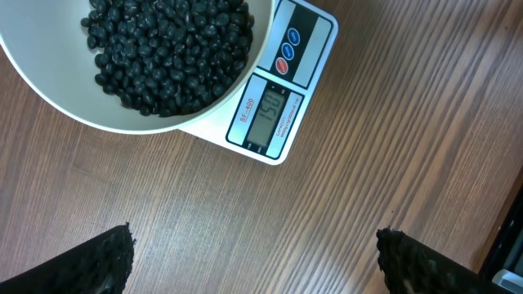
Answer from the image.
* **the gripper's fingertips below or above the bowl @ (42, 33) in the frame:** below
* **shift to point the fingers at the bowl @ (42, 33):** left: 15.1 cm / up: 6.4 cm
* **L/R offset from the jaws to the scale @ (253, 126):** left: 0.7 cm
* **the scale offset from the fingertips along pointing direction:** 16.5 cm
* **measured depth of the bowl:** 18.2 cm
